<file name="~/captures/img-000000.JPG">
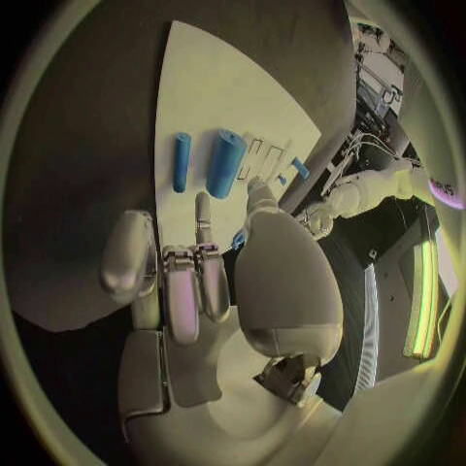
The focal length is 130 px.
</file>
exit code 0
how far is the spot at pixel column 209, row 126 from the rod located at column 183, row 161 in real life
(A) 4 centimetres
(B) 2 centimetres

(A) 4 centimetres

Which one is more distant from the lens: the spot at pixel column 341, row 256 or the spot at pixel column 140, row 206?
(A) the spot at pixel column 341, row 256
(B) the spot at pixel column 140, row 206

(A) the spot at pixel column 341, row 256

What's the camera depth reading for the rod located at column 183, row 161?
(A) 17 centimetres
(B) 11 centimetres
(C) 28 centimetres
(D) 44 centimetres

(B) 11 centimetres

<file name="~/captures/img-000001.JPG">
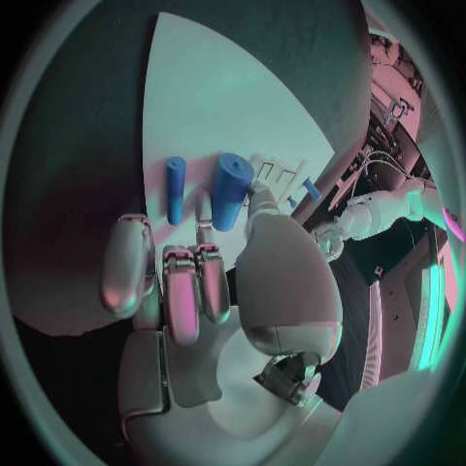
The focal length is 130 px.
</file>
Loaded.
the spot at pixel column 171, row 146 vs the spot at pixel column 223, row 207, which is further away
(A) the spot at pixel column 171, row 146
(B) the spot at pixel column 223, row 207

(B) the spot at pixel column 223, row 207

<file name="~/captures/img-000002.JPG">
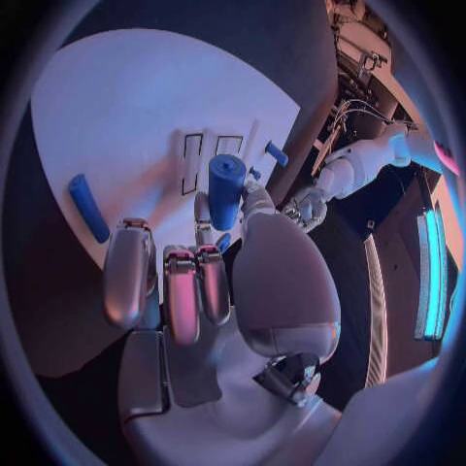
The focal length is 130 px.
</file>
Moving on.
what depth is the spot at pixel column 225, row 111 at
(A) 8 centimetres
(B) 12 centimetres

(B) 12 centimetres

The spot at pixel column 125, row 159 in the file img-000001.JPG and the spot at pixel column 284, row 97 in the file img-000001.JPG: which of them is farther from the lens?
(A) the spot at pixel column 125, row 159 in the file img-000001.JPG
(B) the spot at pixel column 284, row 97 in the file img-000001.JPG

(B) the spot at pixel column 284, row 97 in the file img-000001.JPG

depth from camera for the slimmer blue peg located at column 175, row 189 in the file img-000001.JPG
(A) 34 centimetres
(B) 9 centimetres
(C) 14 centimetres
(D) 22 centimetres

(B) 9 centimetres

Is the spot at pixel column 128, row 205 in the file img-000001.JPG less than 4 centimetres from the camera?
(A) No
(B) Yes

(A) No

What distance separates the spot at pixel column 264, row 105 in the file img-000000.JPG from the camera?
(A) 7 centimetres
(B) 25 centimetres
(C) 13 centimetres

(C) 13 centimetres

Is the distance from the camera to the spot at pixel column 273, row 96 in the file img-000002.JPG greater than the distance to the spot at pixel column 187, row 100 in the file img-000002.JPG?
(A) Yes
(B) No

(A) Yes

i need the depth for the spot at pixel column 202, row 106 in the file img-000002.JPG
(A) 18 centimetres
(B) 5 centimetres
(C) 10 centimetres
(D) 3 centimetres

(C) 10 centimetres

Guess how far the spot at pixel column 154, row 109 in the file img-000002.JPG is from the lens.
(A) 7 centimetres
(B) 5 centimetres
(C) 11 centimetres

(A) 7 centimetres

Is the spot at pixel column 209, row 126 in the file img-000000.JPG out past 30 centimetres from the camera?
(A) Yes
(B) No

(B) No

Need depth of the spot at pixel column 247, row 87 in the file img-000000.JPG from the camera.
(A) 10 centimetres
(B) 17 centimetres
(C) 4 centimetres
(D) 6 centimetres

(A) 10 centimetres

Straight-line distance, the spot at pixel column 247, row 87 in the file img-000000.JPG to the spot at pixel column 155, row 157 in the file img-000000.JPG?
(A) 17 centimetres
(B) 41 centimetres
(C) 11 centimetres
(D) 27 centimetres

(C) 11 centimetres

